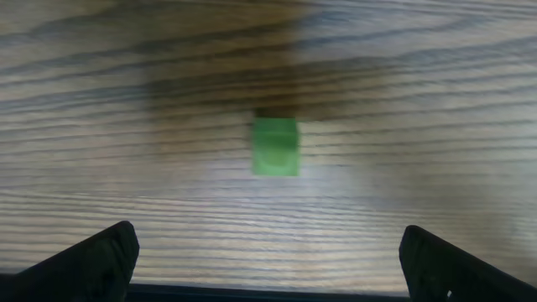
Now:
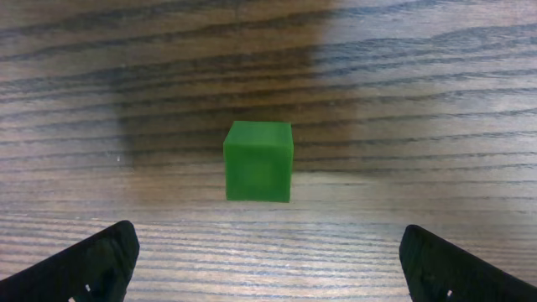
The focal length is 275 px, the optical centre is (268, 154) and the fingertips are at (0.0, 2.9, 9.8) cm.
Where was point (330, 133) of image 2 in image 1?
[326, 126]
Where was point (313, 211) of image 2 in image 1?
[314, 188]
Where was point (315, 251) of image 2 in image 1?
[316, 220]
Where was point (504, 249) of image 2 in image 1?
[464, 216]
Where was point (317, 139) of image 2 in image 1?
[317, 131]
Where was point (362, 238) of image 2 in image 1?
[353, 209]
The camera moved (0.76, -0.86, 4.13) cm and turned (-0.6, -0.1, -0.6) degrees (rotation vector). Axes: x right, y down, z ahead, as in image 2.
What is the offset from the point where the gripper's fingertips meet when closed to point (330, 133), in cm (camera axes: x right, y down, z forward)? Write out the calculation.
In image 1: (326, 126)
Lens distortion: small
Without the rotation = (326, 126) rotated by (0.6, 0.1, 0.6) degrees = (327, 124)
Disparity in y = 124 - 133 = -9 px, too small to triangulate
Estimated depth ≈ 12.4 cm
Right of the camera = (x - centre x) × depth / focal length = (330 - 268) × 12.4 / 275 = 2.8 cm
Down from the camera = (y - centre y) × depth / focal length = (133 - 154) × 12.4 / 275 = -0.9 cm
From the fingertips = (right, down, depth) - fingertips = (2.8, -0.9, 12.4) - (0.0, 2.9, 9.8) = (2.8, -3.8, 2.6) cm
Would closing now pinch that exact spot? no
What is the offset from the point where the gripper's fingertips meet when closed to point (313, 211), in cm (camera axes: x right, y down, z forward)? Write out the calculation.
In image 1: (314, 188)
Lens distortion: small
Without the rotation = (314, 188) rotated by (0.6, 0.1, 0.6) degrees = (314, 186)
Disparity in y = 186 - 211 = -25 px
Pixels from centre = 186 - 154 = 32 px
Depth = (focal length × move down - pixels from centre × move ahead) / disparity = (275 × (-0.86) - 32 × 4.13) / (-25) = (-236.5 - 132.16) / (-25) = -368.66 / (-25) = 14.7 cm
Right of the camera = (x - centre x) × depth / focal length = (313 - 268) × 14.7 / 275 = 2.4 cm
Down from the camera = (y - centre y) × depth / focal length = (211 - 154) × 14.7 / 275 = 3.0 cm
From the fingertips = (right, down, depth) - fingertips = (2.4, 3.0, 14.7) - (0.0, 2.9, 9.8) = (2.4, 0.1, 4.9) cm
Would closing now pinch that exact spot? no
